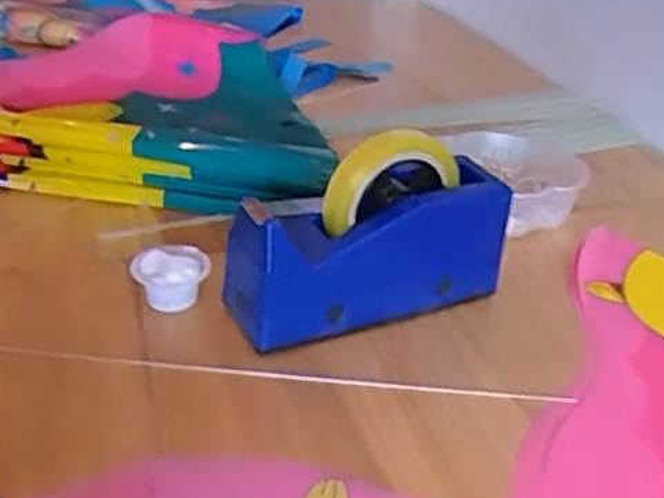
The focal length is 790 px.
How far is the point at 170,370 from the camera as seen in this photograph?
1.684ft

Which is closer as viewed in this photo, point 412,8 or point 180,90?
point 180,90

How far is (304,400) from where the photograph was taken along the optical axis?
0.502 metres

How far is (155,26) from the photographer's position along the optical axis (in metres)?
1.017

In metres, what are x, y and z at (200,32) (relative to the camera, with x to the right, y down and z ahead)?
(-0.167, -0.277, 1.009)

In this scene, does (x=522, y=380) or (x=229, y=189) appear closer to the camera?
(x=522, y=380)

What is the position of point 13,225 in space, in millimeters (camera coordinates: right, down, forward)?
(-273, -20, 686)

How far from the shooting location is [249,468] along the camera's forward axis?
1.471ft

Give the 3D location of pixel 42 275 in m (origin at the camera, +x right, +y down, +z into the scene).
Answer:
(-0.222, 0.020, 0.611)

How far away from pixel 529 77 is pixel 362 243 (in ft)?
2.610

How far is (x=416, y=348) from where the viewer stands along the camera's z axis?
55.5 cm

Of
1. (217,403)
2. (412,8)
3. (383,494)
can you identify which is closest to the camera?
(383,494)

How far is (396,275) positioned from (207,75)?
0.508 meters

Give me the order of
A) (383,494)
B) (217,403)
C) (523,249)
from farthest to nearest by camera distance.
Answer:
(523,249)
(217,403)
(383,494)

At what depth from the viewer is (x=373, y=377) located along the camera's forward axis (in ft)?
1.717

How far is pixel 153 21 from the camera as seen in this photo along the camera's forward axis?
40.25 inches

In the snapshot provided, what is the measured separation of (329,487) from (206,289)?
0.202m

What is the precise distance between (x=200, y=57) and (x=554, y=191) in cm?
50.1

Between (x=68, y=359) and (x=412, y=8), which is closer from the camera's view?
(x=68, y=359)

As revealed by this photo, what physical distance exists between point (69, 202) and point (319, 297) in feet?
0.960

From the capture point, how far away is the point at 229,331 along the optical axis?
1.892 feet

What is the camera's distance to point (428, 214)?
0.542 m

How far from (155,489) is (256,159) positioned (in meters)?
0.324
